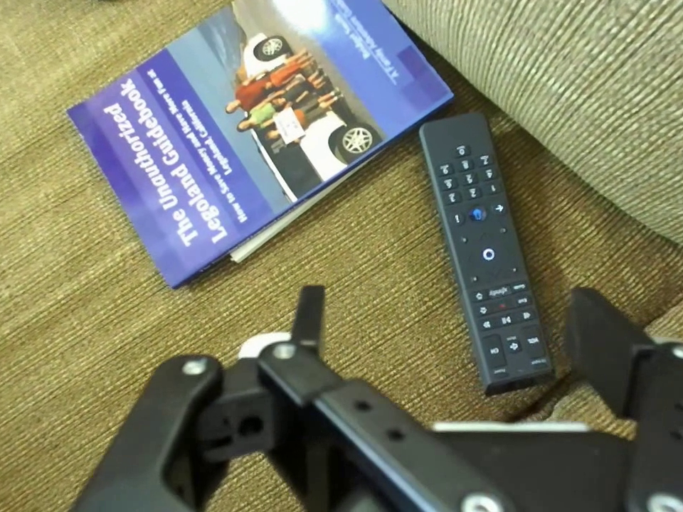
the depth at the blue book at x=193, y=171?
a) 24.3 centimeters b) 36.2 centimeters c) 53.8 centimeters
b) 36.2 centimeters
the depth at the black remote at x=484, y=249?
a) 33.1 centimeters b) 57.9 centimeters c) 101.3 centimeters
a) 33.1 centimeters
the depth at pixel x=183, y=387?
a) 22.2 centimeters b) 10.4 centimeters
b) 10.4 centimeters
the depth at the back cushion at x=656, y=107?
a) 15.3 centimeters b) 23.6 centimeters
b) 23.6 centimeters
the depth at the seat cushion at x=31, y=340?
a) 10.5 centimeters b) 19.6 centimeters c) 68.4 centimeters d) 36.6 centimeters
d) 36.6 centimeters
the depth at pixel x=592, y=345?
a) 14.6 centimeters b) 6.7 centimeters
a) 14.6 centimeters
